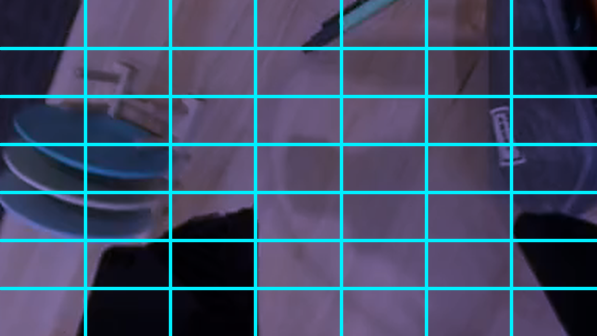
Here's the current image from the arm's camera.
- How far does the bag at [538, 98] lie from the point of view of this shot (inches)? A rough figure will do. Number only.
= 13
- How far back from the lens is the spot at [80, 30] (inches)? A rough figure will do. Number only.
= 19
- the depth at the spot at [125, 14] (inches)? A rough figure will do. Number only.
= 19
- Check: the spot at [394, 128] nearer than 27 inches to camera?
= Yes.
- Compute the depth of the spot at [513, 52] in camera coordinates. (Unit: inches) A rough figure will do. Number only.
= 14
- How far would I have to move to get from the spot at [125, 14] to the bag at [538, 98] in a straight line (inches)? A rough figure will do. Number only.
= 13
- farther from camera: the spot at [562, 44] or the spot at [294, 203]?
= spot at [294, 203]
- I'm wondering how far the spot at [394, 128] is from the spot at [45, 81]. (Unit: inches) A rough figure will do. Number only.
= 52
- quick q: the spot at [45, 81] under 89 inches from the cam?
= Yes.
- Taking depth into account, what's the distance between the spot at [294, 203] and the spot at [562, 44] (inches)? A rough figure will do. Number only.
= 8
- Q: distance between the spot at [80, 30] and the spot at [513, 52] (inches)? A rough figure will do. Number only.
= 14
